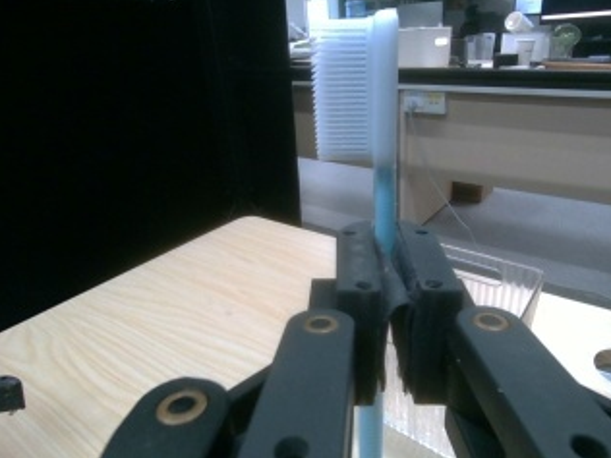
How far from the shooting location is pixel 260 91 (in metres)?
1.429

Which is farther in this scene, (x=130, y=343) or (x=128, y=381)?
(x=130, y=343)

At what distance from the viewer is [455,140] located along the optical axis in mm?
1625

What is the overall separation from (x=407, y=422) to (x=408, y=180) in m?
1.642

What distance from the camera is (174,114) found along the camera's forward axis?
4.745 ft

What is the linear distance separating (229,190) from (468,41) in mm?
1249

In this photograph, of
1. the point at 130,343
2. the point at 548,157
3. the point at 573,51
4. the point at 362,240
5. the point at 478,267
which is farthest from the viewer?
the point at 573,51

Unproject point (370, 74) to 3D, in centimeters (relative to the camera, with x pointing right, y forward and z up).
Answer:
(1.3, 8.4, 3.1)

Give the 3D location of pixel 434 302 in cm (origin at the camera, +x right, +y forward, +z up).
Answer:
(2.3, 7.4, -1.3)

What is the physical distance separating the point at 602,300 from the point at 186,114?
1612mm

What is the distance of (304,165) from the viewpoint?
3263mm

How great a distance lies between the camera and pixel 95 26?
3.929 ft

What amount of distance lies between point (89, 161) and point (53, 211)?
17.1 centimetres

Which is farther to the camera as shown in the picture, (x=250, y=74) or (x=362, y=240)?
(x=250, y=74)

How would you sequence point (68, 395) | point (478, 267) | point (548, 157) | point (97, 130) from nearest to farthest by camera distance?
point (478, 267) → point (68, 395) → point (97, 130) → point (548, 157)

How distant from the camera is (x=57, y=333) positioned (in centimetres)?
46.6

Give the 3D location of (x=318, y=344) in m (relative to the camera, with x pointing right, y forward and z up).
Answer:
(0.002, 0.065, -0.018)

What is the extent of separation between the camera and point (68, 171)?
121.7cm

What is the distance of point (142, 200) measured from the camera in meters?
1.419

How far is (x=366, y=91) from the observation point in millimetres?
86

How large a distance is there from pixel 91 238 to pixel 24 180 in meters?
0.249

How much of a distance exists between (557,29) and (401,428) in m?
1.869
